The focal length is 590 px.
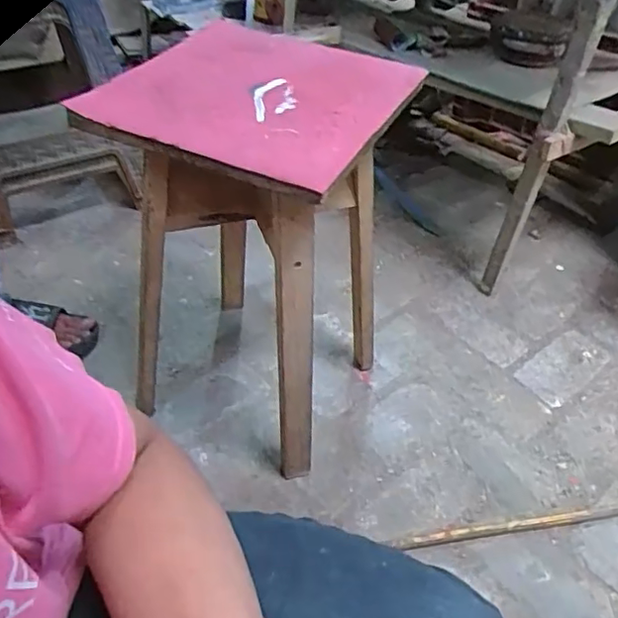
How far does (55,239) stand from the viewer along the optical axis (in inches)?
48.24

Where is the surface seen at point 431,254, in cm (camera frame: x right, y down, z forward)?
(25.9, -11.6, 124.3)

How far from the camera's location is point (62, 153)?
1135 mm

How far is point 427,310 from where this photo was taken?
111.5 centimetres

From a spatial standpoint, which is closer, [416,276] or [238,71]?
[238,71]

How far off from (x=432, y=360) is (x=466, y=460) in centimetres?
20.7

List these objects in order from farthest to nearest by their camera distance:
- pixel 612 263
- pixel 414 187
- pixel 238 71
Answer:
pixel 414 187 > pixel 612 263 > pixel 238 71

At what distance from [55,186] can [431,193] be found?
87.9cm

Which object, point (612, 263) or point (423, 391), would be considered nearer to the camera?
point (423, 391)

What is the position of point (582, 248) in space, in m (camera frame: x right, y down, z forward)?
(0.615, -0.137, 1.320)

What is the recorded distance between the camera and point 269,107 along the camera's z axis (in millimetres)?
588

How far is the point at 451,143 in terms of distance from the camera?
1721 mm

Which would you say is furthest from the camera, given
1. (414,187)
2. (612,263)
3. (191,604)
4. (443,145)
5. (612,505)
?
(443,145)

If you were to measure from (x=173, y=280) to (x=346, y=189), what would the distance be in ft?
1.695

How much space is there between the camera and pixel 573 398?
3.259 feet

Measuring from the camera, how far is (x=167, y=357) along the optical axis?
38.81 inches

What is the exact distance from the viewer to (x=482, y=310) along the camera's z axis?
1.131 meters

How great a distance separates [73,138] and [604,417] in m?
1.069

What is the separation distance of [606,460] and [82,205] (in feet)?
3.672

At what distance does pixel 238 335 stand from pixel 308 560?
2.248 feet

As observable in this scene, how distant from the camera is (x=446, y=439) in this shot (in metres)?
0.900

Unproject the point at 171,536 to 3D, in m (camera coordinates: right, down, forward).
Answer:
(-0.078, 0.130, 0.335)

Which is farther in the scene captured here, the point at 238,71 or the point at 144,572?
the point at 238,71
